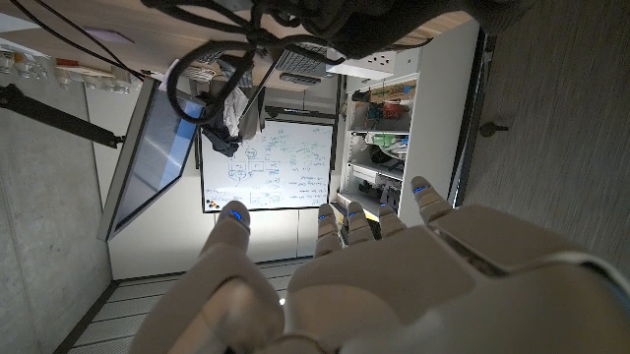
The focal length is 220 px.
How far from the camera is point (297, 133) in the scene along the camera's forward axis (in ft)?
6.711

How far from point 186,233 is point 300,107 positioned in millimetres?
1608

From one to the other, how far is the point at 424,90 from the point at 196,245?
236.7 cm

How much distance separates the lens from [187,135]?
939 millimetres

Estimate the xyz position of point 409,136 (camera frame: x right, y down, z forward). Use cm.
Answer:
(62.1, -31.4, 144.1)

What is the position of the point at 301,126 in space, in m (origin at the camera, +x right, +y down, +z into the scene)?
(-0.134, -0.531, 2.044)

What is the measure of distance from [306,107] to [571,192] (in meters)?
1.849

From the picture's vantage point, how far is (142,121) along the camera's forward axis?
481 mm

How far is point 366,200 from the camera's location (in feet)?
7.098

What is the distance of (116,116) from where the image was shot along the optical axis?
5.761ft

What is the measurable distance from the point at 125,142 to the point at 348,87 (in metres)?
1.995

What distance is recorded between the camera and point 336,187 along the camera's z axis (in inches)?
97.03

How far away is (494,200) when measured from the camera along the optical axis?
1.408 meters

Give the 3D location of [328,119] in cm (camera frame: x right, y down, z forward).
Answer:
(12.1, -62.0, 214.9)

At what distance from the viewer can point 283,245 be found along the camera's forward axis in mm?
2525

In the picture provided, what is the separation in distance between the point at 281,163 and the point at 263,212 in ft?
1.986

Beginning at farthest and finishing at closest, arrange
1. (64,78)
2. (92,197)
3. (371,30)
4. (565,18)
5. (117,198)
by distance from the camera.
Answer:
1. (92,197)
2. (64,78)
3. (565,18)
4. (117,198)
5. (371,30)

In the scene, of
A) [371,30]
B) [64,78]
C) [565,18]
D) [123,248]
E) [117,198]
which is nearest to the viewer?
[371,30]

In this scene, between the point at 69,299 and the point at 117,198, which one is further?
the point at 69,299

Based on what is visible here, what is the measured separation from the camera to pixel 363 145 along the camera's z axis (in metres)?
2.314

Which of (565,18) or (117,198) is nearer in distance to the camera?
(117,198)

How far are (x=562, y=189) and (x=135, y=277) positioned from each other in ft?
10.650

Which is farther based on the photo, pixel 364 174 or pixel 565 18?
pixel 364 174
